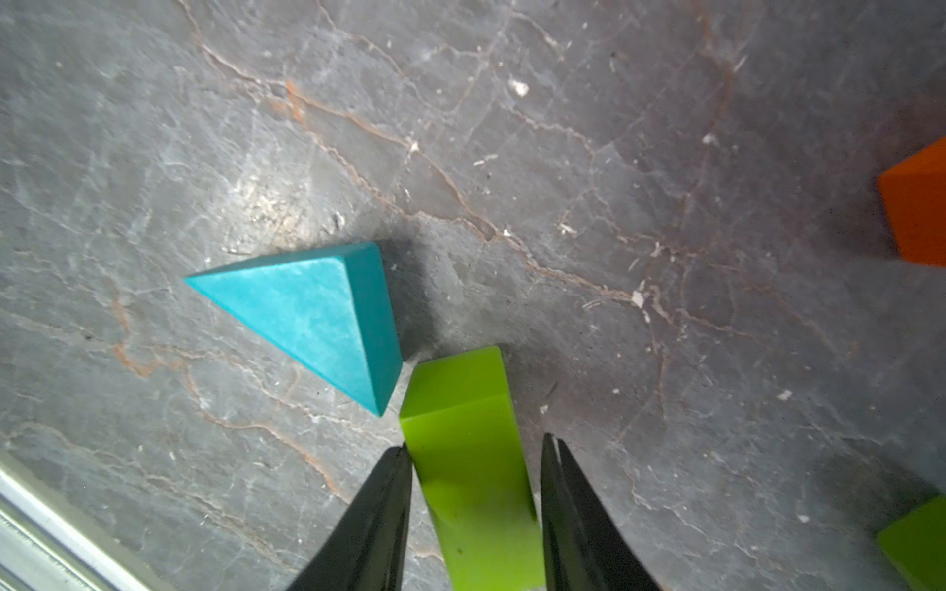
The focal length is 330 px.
how much to move the arm left or right and up or down so it lines up with the teal triangular wooden prism located at 317,316
I need it in cm. Number only. Count left and up as positive. Answer: [4.1, 4.6]
How far does the arm still need to advance before the fingertips are even with the teal triangular wooden prism located at 317,316 in cm? Number only. Answer: 0.7
how far left right up down to get on the lime-green wooden cuboid located at 461,399
I need it in cm. Number only. Positive means left and up. Answer: [0.6, 2.4]
